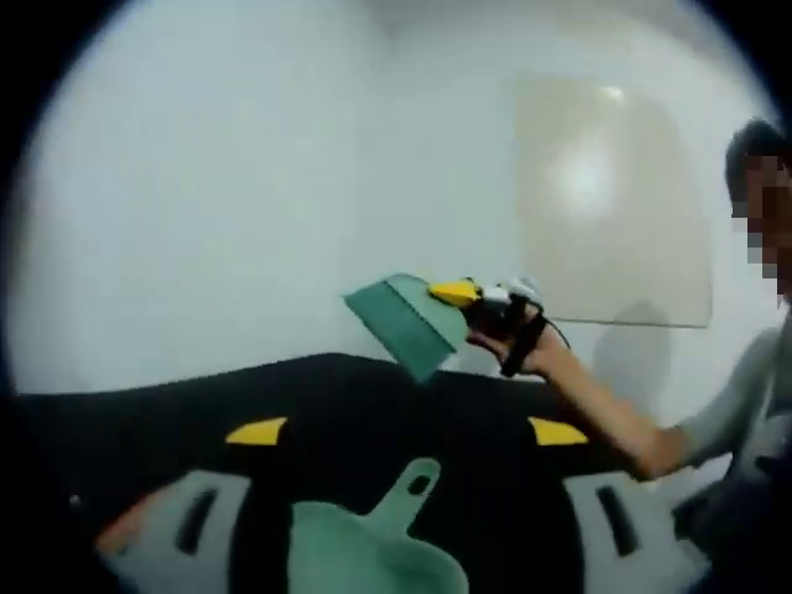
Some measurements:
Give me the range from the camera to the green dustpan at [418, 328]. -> 10.3 inches
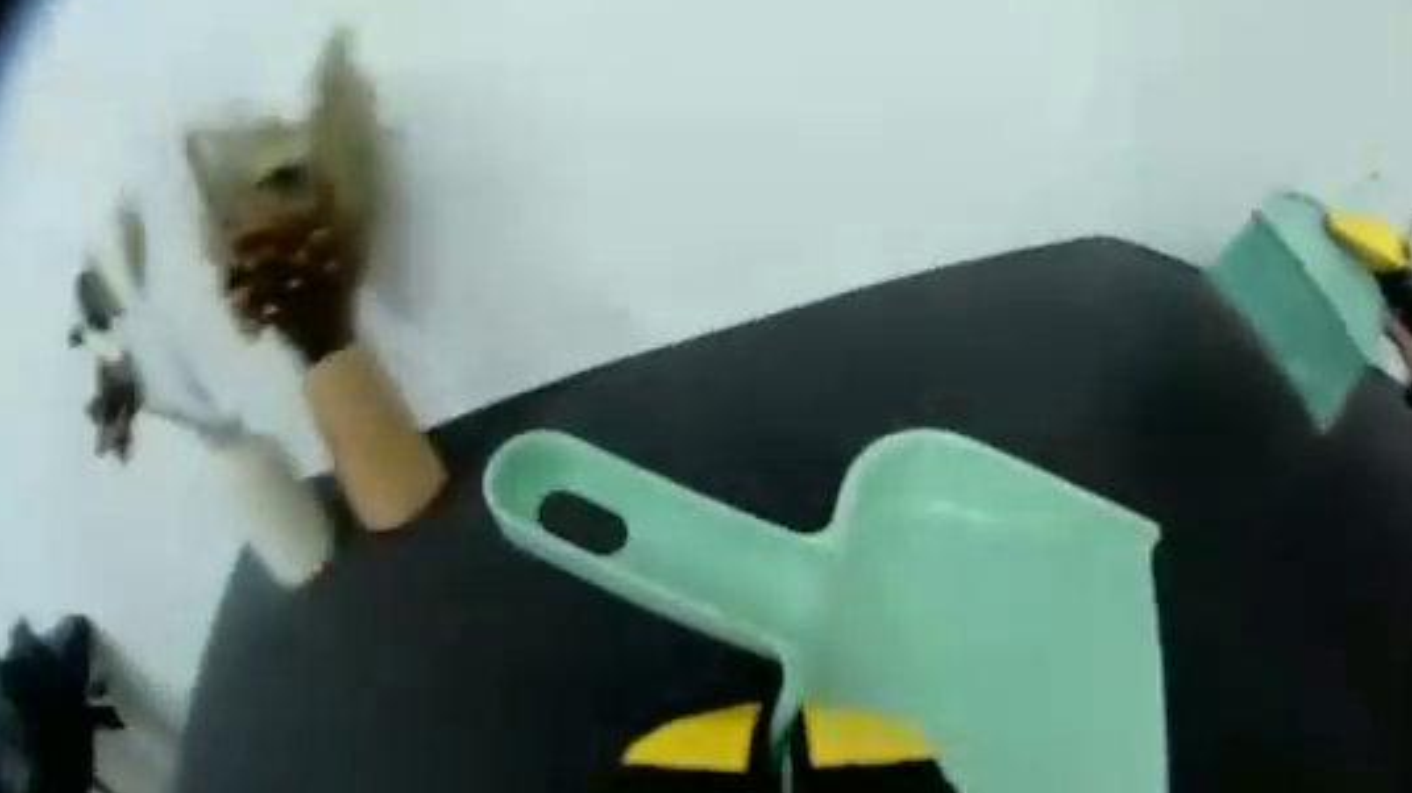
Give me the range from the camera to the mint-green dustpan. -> 5.8 inches
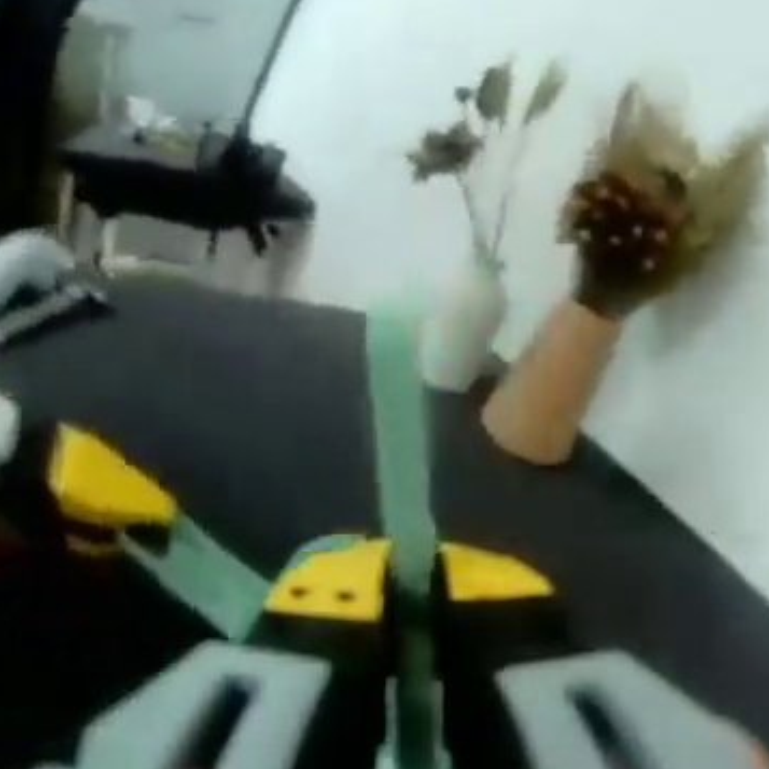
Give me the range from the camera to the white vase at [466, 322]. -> 16.7 inches
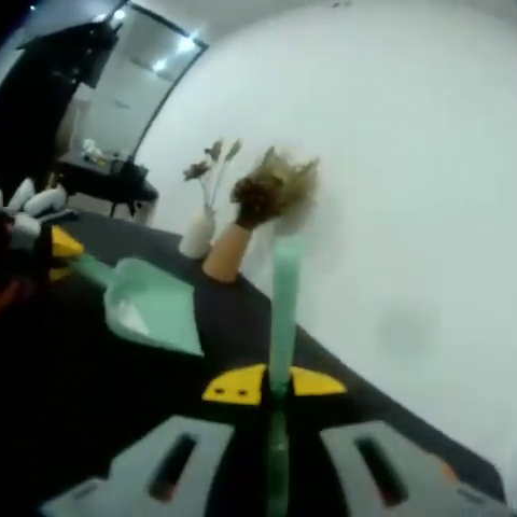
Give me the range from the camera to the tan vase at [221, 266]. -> 20.2 inches
